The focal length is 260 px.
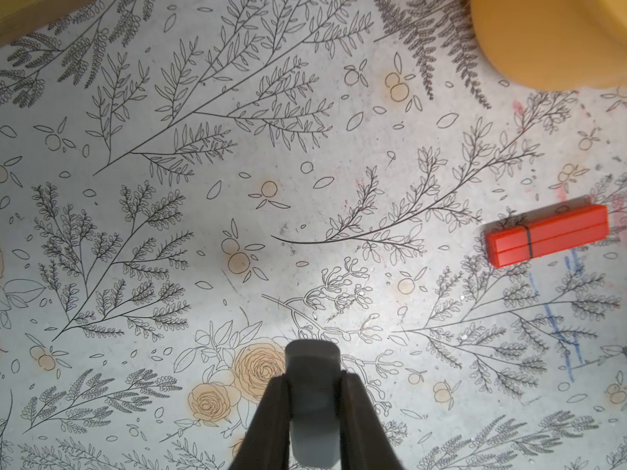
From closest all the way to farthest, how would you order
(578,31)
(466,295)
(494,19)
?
(578,31) < (494,19) < (466,295)

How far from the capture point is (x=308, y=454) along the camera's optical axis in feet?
0.290

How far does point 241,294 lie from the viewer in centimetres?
15.0

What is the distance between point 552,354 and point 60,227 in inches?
11.16

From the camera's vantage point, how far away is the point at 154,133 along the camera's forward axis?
13.4 cm

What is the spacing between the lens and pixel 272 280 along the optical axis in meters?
0.148

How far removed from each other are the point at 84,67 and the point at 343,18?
127 mm

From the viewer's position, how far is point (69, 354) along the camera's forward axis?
159 mm

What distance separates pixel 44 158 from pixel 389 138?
7.08 inches

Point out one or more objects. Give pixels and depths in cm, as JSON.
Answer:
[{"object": "small grey flash drive", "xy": [312, 357], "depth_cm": 8.4}, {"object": "red flash drive", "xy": [547, 235], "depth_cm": 13.2}]

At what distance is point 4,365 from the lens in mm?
161

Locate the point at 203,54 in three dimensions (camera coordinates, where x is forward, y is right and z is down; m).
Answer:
(0.127, -0.053, -0.081)

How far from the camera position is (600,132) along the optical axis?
0.130 m

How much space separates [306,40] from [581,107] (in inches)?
5.29

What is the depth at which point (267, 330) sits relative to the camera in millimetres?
154

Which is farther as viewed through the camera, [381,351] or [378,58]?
[381,351]

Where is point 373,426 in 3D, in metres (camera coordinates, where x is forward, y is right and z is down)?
(0.069, 0.016, 0.047)

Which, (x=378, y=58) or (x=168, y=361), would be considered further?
(x=168, y=361)
